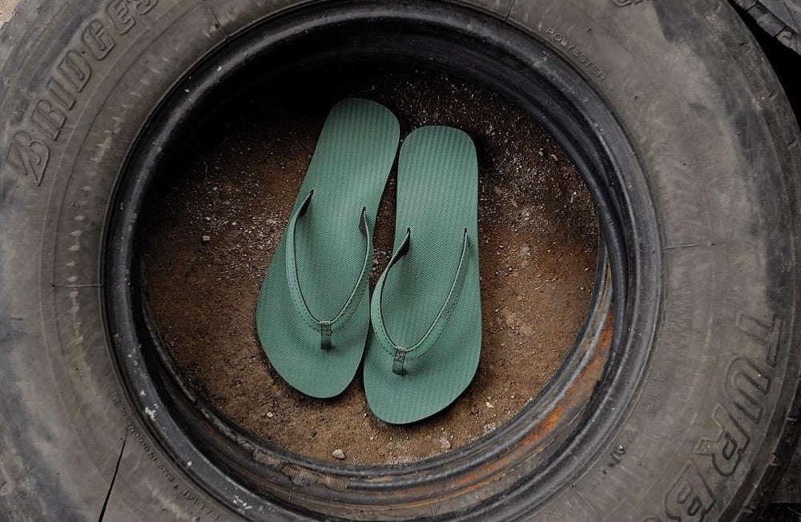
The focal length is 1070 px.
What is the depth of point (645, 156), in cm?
78.8
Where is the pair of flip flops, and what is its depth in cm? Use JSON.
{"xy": [410, 286], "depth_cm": 94.2}
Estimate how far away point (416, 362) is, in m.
0.925
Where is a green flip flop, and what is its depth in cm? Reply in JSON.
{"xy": [328, 253], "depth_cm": 94.0}
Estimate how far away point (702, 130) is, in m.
0.781
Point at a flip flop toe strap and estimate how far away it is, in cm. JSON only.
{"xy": [299, 293], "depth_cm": 87.0}
